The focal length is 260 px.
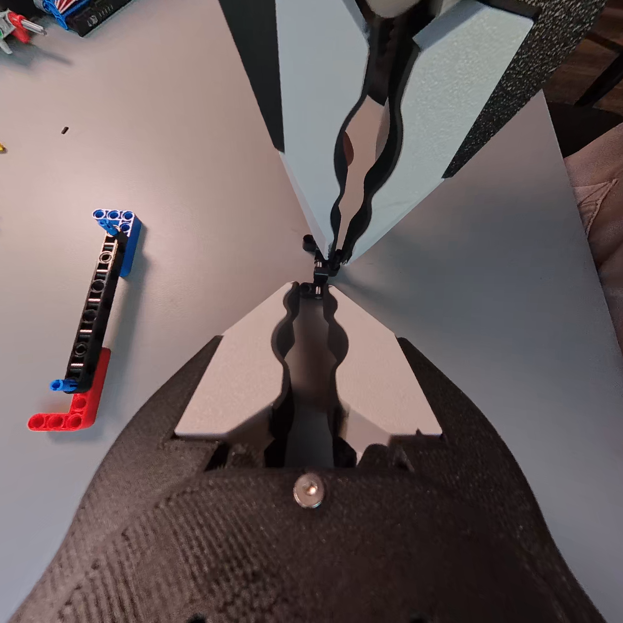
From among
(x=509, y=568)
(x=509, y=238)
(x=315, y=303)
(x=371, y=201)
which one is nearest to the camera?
(x=509, y=568)

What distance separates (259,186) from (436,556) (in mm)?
193

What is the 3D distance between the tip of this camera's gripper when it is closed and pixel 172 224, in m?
0.097

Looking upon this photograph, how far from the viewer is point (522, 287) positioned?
0.567ft

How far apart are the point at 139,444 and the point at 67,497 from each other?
0.342ft

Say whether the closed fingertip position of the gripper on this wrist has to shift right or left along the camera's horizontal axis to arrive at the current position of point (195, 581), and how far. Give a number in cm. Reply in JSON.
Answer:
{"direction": "left", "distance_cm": 1.8}

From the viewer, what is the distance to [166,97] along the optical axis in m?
0.194

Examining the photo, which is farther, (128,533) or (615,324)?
(615,324)

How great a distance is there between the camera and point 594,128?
1.051 ft

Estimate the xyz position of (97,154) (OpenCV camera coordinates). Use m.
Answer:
(-0.142, -0.104, 0.174)

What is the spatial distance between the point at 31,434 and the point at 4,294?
0.078 meters

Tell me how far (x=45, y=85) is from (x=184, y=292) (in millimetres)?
193

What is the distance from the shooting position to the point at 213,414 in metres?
0.068

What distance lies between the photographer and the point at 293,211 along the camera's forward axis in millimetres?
175

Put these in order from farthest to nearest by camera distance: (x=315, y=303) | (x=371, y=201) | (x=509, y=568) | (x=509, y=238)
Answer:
(x=509, y=238) → (x=315, y=303) → (x=371, y=201) → (x=509, y=568)

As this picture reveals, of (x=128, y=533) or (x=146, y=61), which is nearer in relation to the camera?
(x=128, y=533)

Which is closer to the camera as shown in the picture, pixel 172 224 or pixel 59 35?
pixel 172 224

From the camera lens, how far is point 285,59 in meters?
0.073

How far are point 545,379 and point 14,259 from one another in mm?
315

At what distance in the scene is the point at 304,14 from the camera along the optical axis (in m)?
0.066

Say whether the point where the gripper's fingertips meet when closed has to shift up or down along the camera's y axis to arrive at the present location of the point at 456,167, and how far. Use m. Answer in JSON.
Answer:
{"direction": "up", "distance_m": 0.036}

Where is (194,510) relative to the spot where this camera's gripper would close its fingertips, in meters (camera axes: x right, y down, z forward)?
(-0.021, 0.050, -0.105)

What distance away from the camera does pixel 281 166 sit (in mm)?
185

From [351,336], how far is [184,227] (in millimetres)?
132

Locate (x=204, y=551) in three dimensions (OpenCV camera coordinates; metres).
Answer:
(-0.017, 0.039, 0.043)

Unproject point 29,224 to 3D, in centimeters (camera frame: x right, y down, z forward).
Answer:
(-16.7, -5.2, 15.5)

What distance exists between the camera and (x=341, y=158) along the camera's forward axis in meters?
0.103
